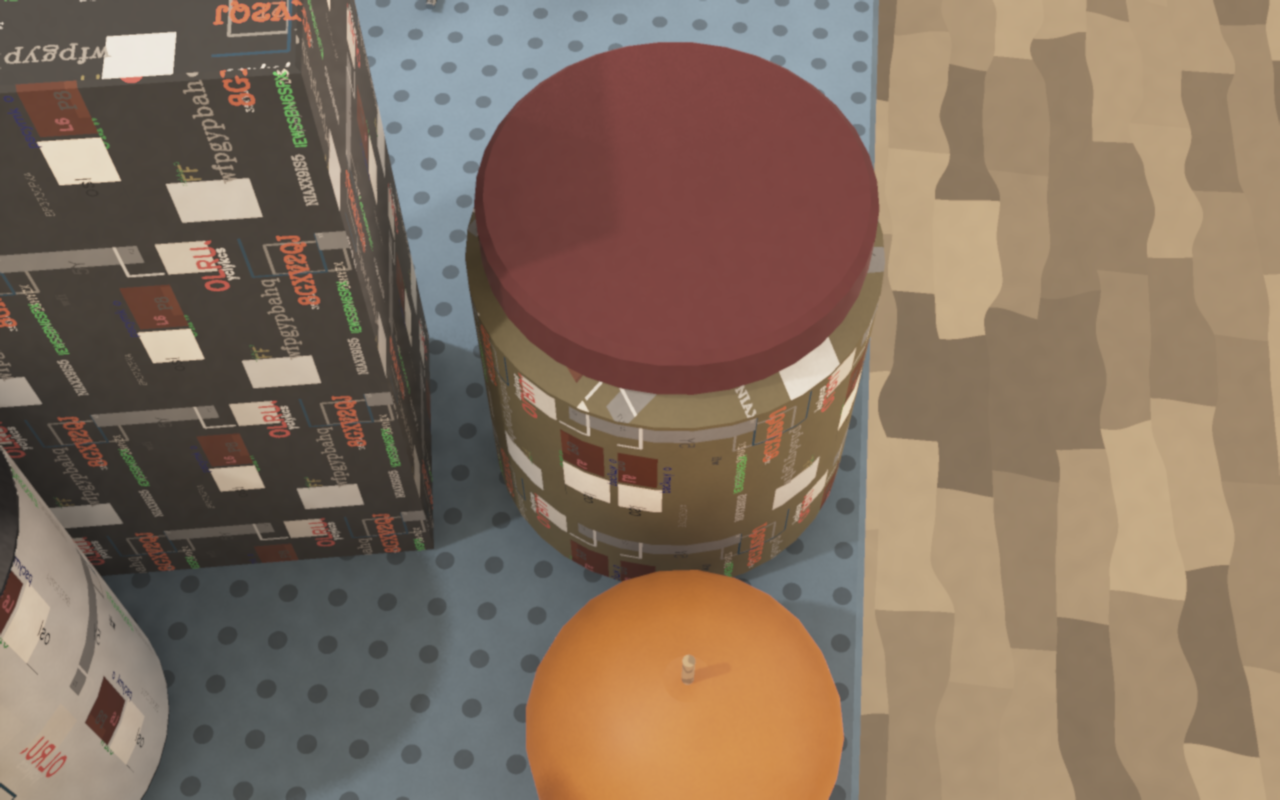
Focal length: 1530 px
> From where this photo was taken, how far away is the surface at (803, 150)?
32 centimeters
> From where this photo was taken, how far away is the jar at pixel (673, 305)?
30 centimeters
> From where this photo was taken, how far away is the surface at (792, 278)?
30 centimeters
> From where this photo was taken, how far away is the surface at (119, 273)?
27 centimeters
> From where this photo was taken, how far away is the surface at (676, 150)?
32 centimeters
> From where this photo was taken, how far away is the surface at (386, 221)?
34 centimeters
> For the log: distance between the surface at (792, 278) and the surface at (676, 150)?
4 centimeters
